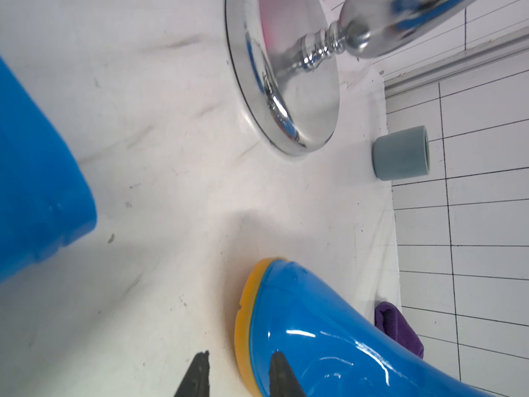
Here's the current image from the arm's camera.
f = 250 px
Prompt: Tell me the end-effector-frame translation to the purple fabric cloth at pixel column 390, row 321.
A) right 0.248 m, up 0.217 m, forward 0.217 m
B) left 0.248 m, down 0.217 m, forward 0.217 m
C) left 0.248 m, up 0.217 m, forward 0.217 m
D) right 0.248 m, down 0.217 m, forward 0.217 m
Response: D) right 0.248 m, down 0.217 m, forward 0.217 m

